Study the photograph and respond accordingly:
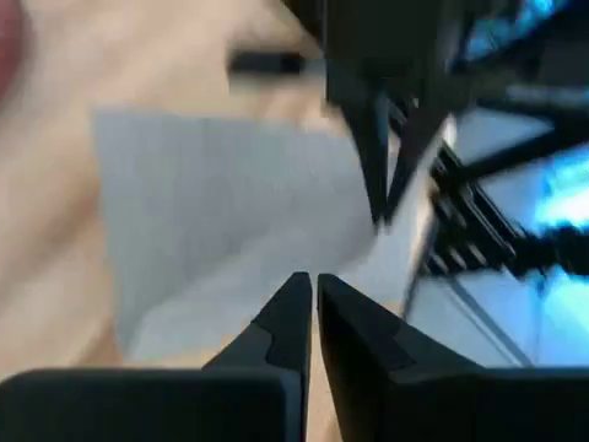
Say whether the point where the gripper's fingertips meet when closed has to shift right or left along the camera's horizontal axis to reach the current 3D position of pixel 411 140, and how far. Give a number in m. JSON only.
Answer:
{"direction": "right", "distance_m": 0.055}

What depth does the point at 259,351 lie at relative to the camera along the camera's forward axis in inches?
2.47

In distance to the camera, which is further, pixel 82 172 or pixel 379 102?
pixel 82 172

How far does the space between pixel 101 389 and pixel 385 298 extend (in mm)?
542

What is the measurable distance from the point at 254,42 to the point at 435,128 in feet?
1.31

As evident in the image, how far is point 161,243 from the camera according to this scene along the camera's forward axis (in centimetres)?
38.7

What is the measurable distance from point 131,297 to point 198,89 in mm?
250

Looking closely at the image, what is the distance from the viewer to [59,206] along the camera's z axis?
353 millimetres

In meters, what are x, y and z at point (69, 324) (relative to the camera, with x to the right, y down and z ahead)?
(-0.195, 0.090, 0.335)

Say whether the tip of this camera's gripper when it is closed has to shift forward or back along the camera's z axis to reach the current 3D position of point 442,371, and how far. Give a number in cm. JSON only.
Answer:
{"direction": "back", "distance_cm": 5.2}

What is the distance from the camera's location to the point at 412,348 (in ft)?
0.21

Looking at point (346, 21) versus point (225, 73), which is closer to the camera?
point (346, 21)

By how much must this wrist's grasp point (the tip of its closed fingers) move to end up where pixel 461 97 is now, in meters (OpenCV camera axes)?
(0.076, -0.081, 0.088)

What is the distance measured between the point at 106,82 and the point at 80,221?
15.1 centimetres

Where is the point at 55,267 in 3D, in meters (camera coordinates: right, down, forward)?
(-0.209, 0.040, 0.339)

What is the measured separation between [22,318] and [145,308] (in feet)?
0.32

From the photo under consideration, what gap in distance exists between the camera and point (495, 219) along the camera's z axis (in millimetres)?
757

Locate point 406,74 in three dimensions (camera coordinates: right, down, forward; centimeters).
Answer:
(4.4, -5.7, 15.6)

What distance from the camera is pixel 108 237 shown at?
14.36 inches

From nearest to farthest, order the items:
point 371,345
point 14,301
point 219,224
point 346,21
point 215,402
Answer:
point 215,402 → point 371,345 → point 346,21 → point 14,301 → point 219,224

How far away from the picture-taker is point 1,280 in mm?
314

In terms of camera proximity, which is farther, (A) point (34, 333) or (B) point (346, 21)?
(A) point (34, 333)

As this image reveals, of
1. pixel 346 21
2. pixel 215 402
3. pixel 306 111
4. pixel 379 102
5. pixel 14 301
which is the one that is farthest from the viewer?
pixel 306 111

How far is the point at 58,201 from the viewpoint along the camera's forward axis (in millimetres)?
353

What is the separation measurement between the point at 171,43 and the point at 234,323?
1.077 ft

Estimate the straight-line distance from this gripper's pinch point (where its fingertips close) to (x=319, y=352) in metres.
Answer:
0.38

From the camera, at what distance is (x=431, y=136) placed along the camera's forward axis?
20.7 cm
